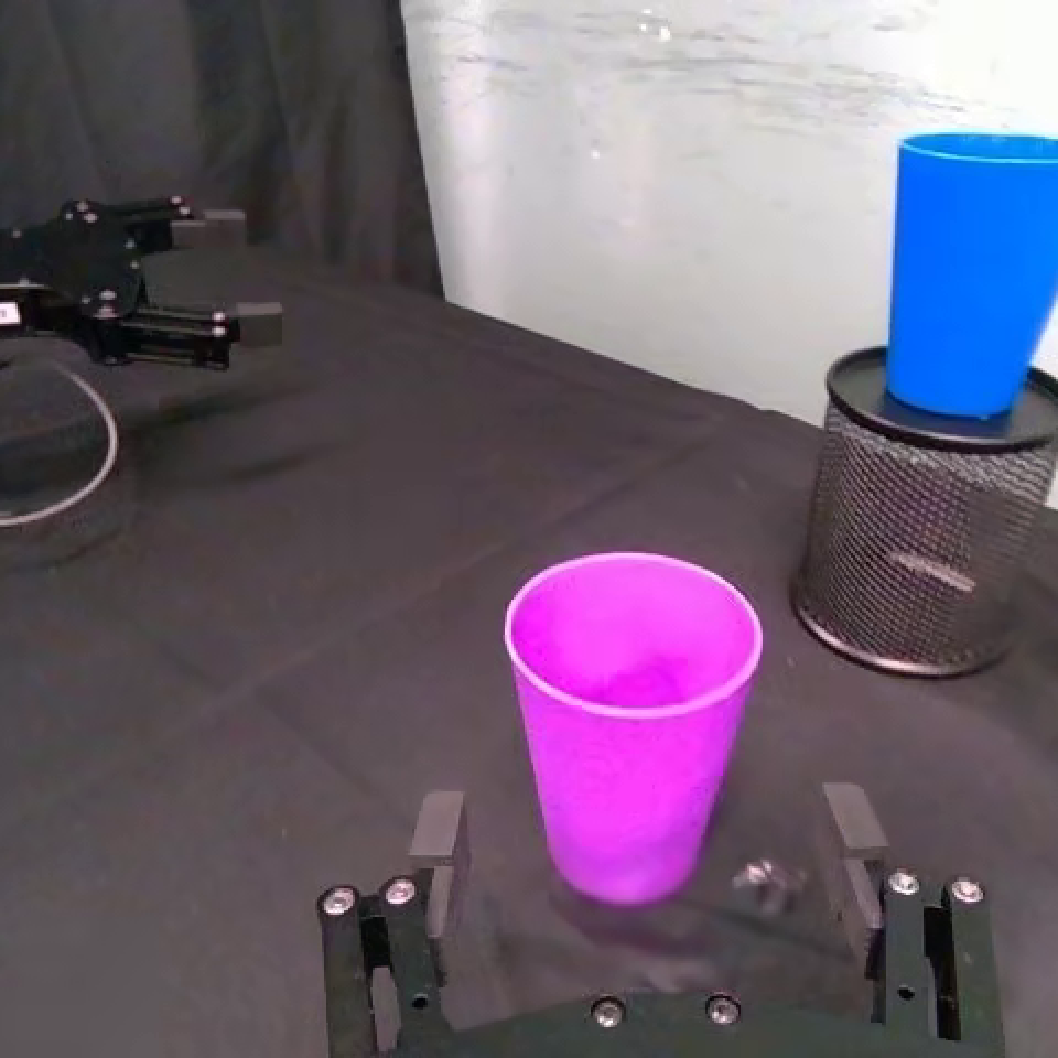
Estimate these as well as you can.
For a two-finger grasp, how wide is the purple cup @ column 633, row 649? In metres, please. Just the number.

0.054

